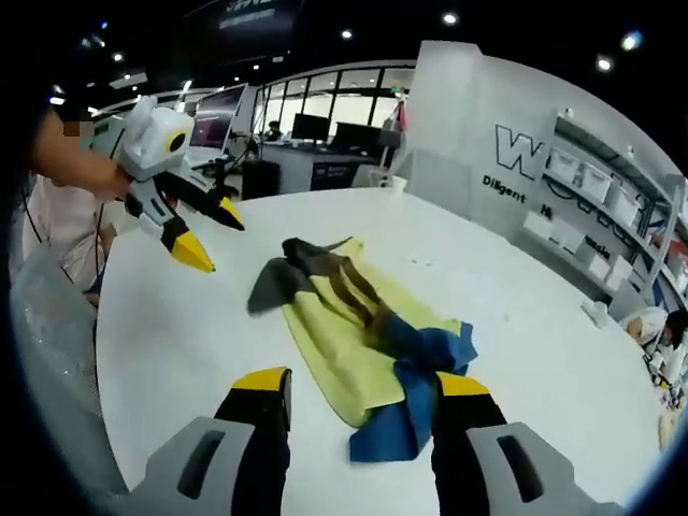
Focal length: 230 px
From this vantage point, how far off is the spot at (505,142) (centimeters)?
The camera is 177.8cm from the spot at (505,142).
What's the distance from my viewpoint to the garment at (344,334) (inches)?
Close to 10.6in.
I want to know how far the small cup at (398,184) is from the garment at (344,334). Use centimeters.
Looks like 80.5cm.
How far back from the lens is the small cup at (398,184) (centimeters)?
Approximately 91.4cm.
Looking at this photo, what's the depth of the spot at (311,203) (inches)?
It's about 26.0in away.
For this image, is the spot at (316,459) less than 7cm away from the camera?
no
